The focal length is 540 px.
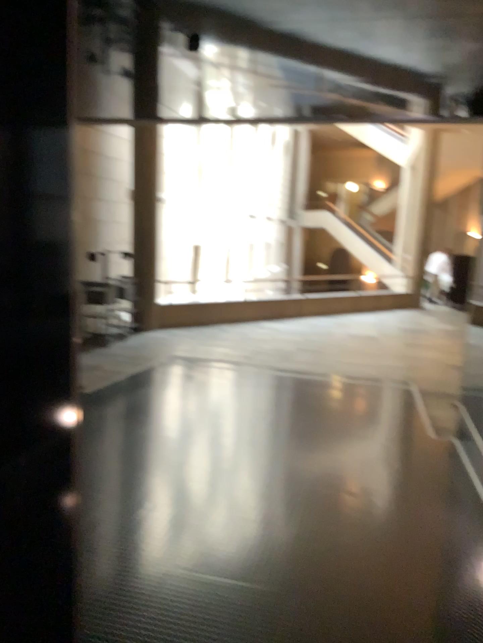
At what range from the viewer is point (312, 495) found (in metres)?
3.62

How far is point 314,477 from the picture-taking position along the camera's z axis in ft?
12.8

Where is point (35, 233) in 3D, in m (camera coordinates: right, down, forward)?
(-0.39, -0.16, 1.02)

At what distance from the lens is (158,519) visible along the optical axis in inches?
122

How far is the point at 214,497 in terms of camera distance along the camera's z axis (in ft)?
11.5

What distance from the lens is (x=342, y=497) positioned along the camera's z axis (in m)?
3.59

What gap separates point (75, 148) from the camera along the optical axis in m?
1.10

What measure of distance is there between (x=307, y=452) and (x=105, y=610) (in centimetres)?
234

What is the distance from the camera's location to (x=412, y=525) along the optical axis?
3.27 m

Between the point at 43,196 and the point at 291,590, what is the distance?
2.19 metres

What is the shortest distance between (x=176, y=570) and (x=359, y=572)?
907 millimetres

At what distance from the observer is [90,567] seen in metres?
2.54

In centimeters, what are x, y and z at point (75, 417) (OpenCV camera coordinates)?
(-36, 21, 117)

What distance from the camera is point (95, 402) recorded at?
48.4 inches

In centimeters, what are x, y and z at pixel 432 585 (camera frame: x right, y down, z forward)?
(92, 129, 265)
